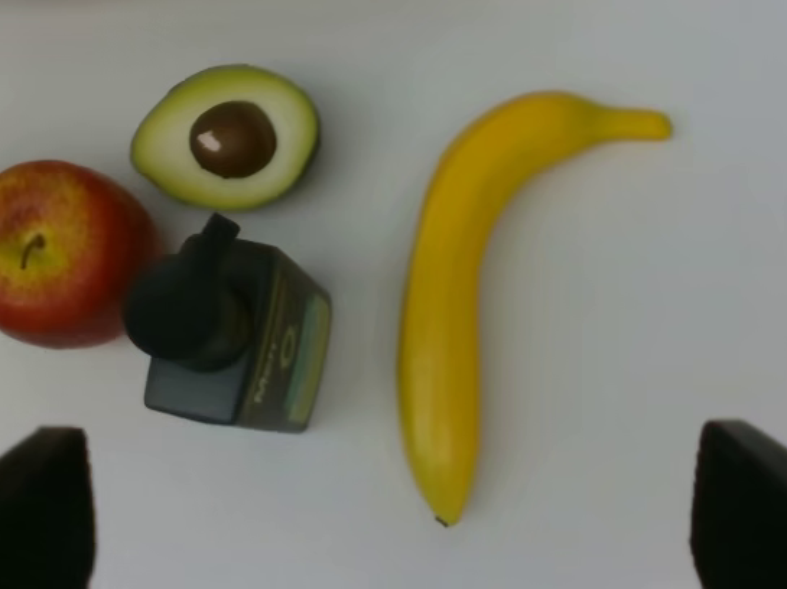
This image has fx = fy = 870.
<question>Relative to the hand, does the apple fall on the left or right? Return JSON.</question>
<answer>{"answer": "left"}</answer>
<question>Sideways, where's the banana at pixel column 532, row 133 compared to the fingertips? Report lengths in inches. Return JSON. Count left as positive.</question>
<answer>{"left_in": -2.6}</answer>
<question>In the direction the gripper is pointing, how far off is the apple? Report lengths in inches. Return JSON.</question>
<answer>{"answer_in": 9.1}</answer>
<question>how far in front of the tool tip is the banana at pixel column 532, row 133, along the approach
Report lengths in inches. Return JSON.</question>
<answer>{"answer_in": 10.3}</answer>
